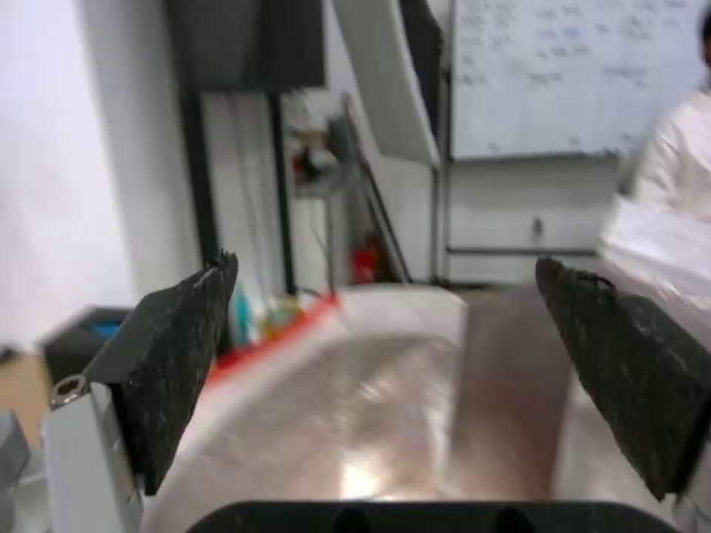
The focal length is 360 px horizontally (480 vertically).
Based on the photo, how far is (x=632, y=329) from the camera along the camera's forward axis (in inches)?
3.26

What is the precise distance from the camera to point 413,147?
1.595 metres

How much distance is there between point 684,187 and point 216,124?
1696mm

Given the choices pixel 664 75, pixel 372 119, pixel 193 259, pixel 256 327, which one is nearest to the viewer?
pixel 193 259

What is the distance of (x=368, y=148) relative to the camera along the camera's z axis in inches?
105.68

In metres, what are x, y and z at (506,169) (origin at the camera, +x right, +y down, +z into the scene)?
(1.079, -0.529, 2.594)

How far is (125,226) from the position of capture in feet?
2.350

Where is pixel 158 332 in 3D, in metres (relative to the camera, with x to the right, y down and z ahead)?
(-0.044, 0.011, 0.080)

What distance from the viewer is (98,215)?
0.700 meters

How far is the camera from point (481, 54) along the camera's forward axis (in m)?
2.310

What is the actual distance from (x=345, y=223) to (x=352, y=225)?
0.987 feet

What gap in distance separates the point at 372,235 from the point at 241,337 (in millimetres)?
1926

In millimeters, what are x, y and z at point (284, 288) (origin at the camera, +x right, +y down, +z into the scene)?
(-289, 63, 1455)

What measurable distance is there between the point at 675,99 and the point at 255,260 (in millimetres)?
2640

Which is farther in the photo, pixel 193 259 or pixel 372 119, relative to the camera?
pixel 372 119

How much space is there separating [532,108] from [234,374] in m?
2.582

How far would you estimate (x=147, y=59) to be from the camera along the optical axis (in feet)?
2.446

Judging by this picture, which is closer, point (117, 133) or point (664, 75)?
point (117, 133)

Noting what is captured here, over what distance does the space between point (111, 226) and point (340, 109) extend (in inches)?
82.24

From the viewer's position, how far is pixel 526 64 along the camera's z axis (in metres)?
2.285

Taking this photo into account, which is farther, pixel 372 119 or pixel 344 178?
pixel 344 178

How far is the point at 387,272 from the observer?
2.831 meters

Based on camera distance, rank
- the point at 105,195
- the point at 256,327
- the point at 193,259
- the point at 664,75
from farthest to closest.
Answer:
the point at 664,75 → the point at 256,327 → the point at 193,259 → the point at 105,195
